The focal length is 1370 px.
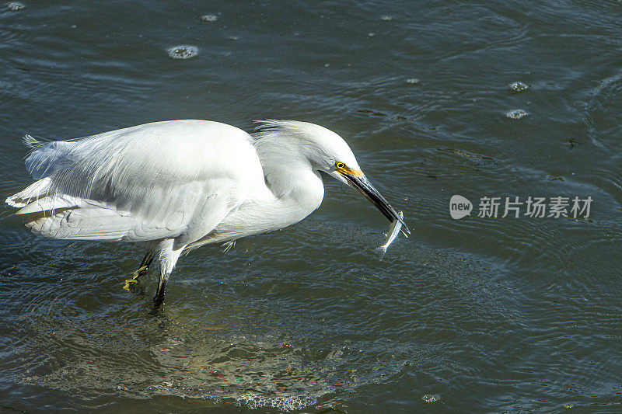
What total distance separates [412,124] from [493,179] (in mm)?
1516

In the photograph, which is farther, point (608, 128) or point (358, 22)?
point (358, 22)

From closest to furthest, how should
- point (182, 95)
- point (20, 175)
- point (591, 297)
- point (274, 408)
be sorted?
point (274, 408), point (591, 297), point (20, 175), point (182, 95)

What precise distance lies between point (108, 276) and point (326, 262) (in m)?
1.52

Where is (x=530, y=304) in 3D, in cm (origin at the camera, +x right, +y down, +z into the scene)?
(140, 62, 872)

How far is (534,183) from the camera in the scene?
1089 cm

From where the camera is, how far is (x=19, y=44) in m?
14.5

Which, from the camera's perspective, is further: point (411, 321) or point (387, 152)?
point (387, 152)

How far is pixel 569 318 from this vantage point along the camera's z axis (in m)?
8.48

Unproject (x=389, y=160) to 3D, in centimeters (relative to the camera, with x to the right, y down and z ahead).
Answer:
(67, -40, 1162)

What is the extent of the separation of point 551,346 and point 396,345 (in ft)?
3.00

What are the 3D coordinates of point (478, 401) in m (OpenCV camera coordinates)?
(0.89, 1.04, 7.31)

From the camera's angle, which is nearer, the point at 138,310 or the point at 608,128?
the point at 138,310

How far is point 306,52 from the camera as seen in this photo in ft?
47.0

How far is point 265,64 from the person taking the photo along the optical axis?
14.0 metres

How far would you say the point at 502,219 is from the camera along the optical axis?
10.3 meters

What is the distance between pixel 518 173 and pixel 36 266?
3973 millimetres

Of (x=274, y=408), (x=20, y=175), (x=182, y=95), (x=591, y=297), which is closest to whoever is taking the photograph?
(x=274, y=408)

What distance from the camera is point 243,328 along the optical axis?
338 inches

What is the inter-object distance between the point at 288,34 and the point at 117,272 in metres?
5.84

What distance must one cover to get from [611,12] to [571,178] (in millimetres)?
4622

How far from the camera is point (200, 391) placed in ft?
24.7

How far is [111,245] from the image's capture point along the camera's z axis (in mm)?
10141
